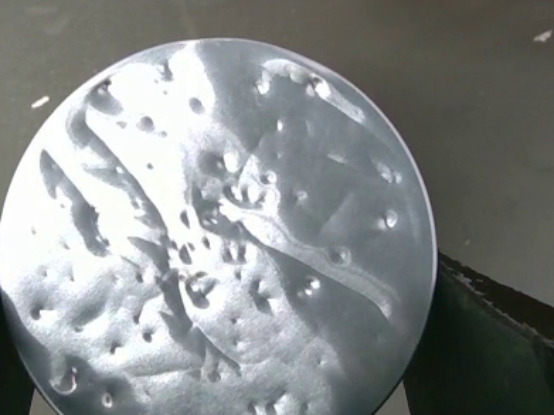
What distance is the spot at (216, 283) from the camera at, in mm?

Around 101 millimeters.

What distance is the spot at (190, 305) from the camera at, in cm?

Around 10.0 centimeters.

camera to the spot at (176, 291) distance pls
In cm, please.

Around 10.1 centimeters.

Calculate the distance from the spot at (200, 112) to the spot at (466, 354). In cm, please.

Around 6.5 centimeters.

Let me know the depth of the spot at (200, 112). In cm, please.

Around 10.6 centimeters.

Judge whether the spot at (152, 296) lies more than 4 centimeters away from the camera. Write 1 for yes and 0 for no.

1

